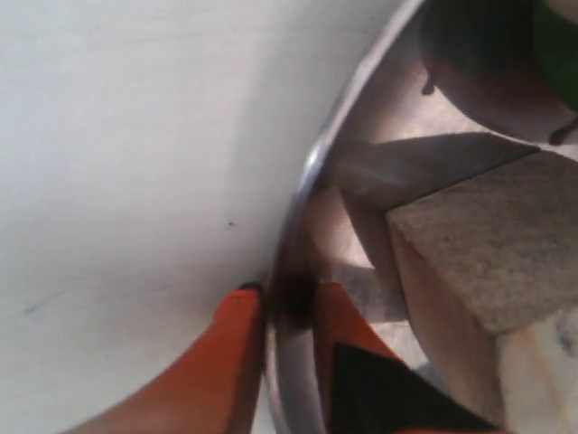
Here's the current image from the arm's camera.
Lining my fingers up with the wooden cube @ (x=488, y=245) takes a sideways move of 3.8 cm right.
